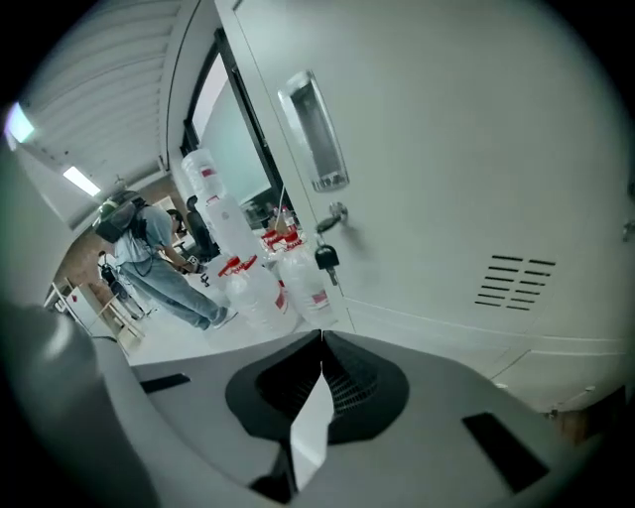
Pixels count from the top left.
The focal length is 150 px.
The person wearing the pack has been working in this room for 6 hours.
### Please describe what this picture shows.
The picture is a tilted wide-angle view of a room with a large pale cabinet, several white plastic containers, and a person wearing a backpack-like pack in the background, with part of a gripper in the foreground.

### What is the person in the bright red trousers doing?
The trousers are blue rather than red, and the person is leaning forward with arms extended.

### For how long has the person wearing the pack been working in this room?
The person has been working in this room for 6 hours.

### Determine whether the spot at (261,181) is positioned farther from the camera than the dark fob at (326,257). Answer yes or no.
Yes

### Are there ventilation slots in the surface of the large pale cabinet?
Yes, there are.

